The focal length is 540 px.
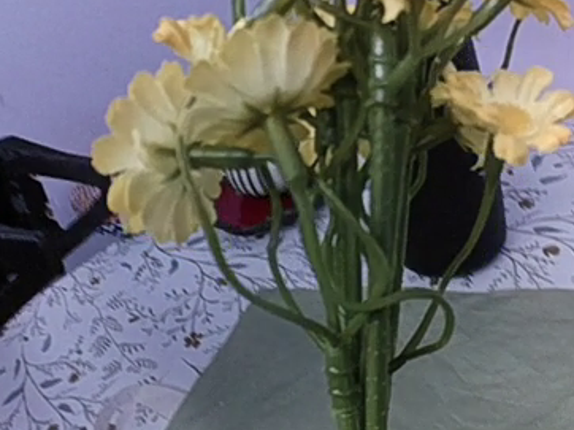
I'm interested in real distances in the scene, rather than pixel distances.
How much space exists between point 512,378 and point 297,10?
1.049ft

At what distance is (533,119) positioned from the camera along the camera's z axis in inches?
2.62

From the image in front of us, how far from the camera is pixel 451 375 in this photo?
33.4cm

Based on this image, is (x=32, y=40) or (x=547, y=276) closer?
(x=547, y=276)

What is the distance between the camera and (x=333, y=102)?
2.55 inches

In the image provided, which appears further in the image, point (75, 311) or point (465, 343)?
point (75, 311)

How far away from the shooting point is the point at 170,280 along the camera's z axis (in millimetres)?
526

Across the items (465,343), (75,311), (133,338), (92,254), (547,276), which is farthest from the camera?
(92,254)

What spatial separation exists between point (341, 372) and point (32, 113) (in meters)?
0.61

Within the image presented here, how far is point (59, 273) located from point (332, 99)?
129 mm

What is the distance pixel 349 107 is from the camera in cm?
6.5

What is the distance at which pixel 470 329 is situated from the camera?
362 millimetres

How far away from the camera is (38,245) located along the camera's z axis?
15.7cm

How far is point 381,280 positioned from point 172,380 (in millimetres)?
376

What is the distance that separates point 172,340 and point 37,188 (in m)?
0.24

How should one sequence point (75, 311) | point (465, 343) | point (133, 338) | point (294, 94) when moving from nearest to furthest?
point (294, 94)
point (465, 343)
point (133, 338)
point (75, 311)

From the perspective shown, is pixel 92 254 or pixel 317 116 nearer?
pixel 317 116

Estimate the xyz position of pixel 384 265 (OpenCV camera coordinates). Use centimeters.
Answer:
(1.2, 0.6, 6.7)

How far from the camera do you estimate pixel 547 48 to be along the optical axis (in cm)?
53.5

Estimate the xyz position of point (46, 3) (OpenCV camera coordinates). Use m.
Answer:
(-0.288, -0.241, 0.561)

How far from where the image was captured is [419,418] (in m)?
0.31

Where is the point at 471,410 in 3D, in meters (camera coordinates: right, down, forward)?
(0.111, 0.122, 0.306)

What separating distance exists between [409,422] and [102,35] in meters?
0.56
